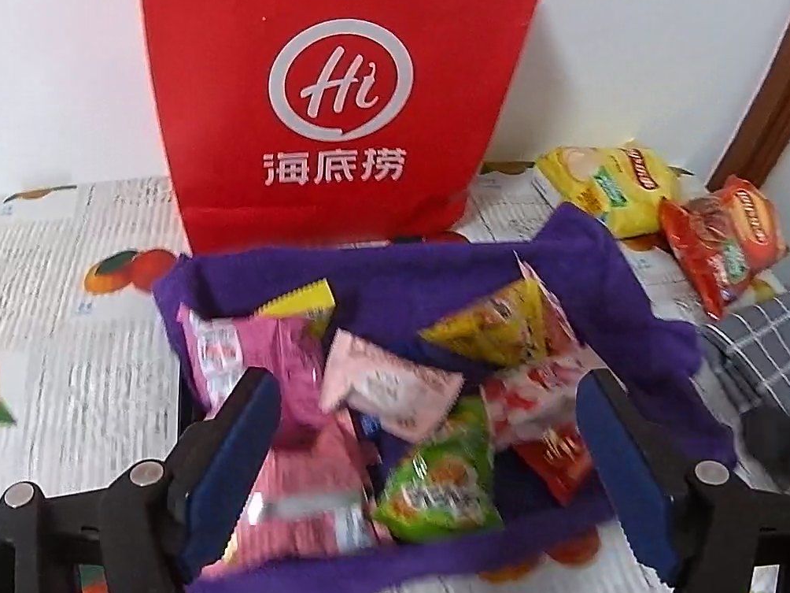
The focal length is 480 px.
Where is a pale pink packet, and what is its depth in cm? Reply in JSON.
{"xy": [407, 396], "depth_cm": 25.5}
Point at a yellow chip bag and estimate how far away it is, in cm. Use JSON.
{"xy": [622, 187], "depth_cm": 43.8}
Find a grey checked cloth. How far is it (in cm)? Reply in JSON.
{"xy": [775, 350], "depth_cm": 35.0}
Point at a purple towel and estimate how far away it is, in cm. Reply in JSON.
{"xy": [395, 290], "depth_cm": 35.0}
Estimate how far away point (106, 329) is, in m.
0.29
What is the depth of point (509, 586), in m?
0.22
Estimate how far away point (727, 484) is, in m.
0.07
